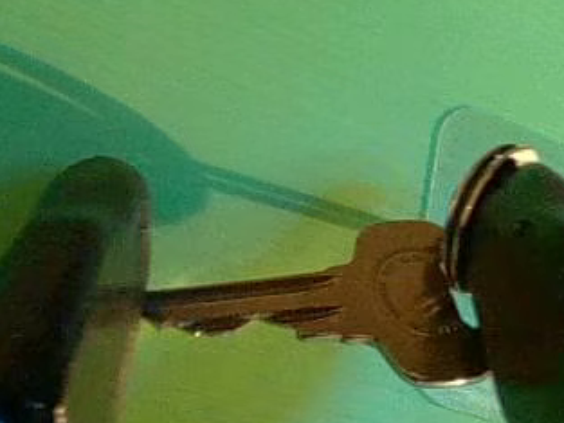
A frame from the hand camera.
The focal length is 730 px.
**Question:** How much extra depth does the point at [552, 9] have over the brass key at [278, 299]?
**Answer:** 4.3 centimetres farther.

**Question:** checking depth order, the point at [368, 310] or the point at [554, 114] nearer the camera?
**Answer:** Closer: the point at [368, 310]

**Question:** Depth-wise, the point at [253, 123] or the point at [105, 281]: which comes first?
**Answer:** The point at [105, 281], by the look of it.

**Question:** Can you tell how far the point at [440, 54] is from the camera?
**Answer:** About 13.7 centimetres from the camera.

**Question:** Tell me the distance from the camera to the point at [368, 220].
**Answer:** Looks like 12.3 centimetres.

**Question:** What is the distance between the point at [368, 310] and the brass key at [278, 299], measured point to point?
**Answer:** About 1.3 centimetres apart.

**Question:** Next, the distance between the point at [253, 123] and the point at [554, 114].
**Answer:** They're about 6.5 centimetres apart.

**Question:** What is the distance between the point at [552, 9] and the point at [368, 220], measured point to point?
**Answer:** It comes to 6.7 centimetres.

